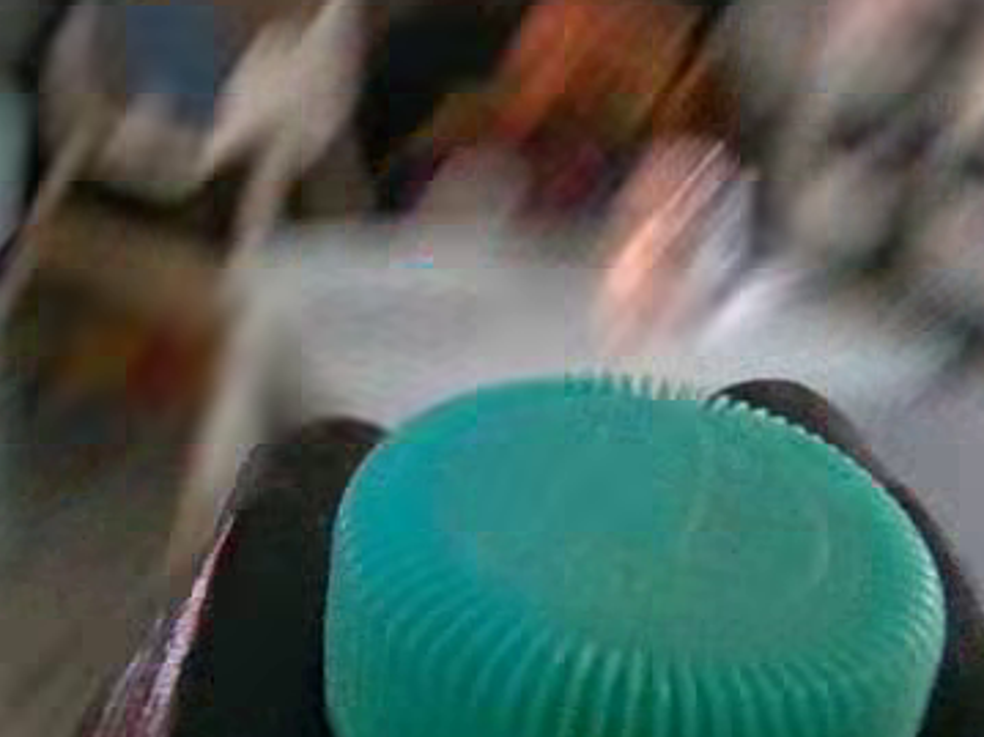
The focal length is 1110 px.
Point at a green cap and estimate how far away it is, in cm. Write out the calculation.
Pixel: (637, 620)
Endpoints: (327, 626), (915, 733)
Apparent span = √((915 − 327)² + (733 − 626)²) = 598 px
Real span ≈ 3.2 cm
Depth = focal length × real span ÷ apparent span = 1110 × 3.2 ÷ 598 = 5.9 cm
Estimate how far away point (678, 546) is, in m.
0.061
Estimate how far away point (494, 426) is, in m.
0.070
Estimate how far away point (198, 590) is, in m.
0.065
